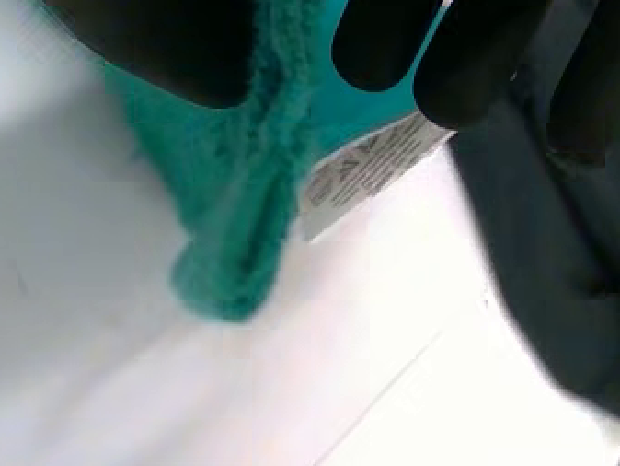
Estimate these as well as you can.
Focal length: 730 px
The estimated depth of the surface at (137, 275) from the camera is 261 mm.
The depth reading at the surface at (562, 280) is 342 mm.
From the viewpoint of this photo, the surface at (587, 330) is 340 mm away.
